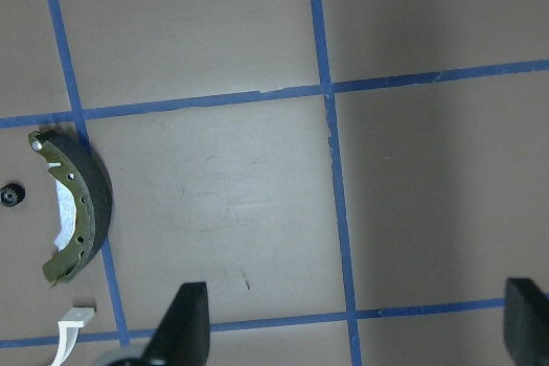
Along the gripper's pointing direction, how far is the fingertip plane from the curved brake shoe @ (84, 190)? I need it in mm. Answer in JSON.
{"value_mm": 290}
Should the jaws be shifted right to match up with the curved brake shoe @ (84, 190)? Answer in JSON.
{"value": false}
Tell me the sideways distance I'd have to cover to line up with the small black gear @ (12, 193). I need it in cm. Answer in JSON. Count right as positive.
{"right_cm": -31.2}
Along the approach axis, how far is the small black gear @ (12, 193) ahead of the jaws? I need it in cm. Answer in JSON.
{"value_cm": 30.7}
